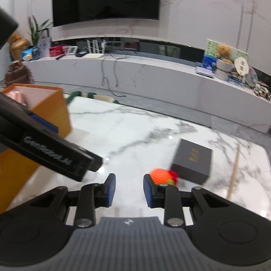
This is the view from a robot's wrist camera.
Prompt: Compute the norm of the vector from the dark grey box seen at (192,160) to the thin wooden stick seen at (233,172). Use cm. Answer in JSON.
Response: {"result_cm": 11.8}

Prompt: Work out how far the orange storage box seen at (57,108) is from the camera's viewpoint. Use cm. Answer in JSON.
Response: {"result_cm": 29.0}

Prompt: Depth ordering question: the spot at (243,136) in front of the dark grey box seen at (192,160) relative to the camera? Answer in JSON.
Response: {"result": false}

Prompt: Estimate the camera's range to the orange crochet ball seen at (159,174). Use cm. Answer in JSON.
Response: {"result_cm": 23.9}

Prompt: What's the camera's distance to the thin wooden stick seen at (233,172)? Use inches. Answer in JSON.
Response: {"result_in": 11.3}

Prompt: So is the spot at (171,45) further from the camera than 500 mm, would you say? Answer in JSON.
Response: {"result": true}

